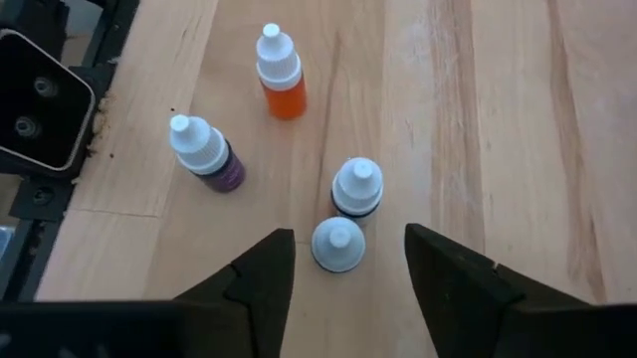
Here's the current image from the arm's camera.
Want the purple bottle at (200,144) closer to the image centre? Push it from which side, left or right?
left
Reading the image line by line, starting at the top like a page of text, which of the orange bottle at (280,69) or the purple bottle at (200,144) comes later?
the purple bottle
